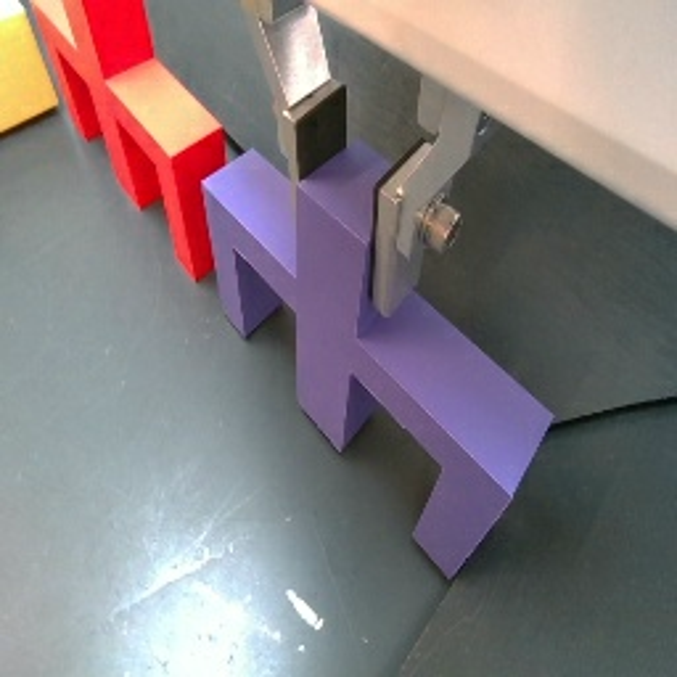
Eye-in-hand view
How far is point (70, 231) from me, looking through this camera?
about 25.8 centimetres
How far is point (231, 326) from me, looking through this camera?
about 23.5 centimetres
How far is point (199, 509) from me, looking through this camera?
about 18.9 centimetres
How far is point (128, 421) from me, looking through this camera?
about 20.5 centimetres
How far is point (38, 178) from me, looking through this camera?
about 27.6 centimetres
